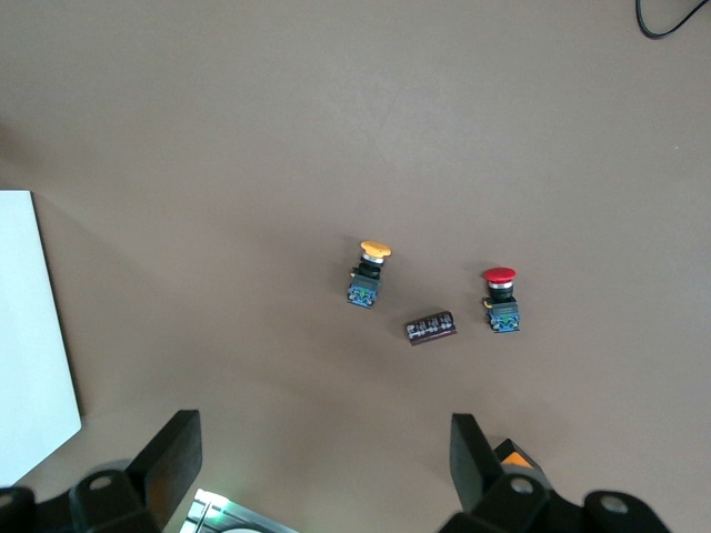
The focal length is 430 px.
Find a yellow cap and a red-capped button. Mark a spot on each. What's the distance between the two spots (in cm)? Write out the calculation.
Yellow cap: pixel (373, 249), depth ≈ 53.0 cm
Red-capped button: pixel (500, 274), depth ≈ 53.2 cm
Offset in the image plane ≈ 16.0 cm
Depth offset = 53.2 − 53.0 = 0.2 cm
Distance = √(offset in the image plane² + depth offset²) = √(16.0² + 0.2²) = 16.0 cm
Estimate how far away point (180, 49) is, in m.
0.52
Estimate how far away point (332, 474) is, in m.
0.64
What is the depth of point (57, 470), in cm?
66.5
